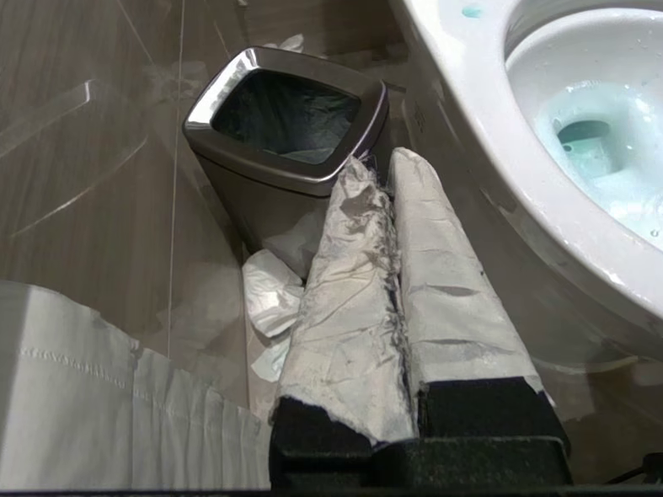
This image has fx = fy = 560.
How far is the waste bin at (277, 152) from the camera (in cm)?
71.7
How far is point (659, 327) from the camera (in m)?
0.359
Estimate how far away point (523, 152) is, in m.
0.433
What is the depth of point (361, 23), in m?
1.071
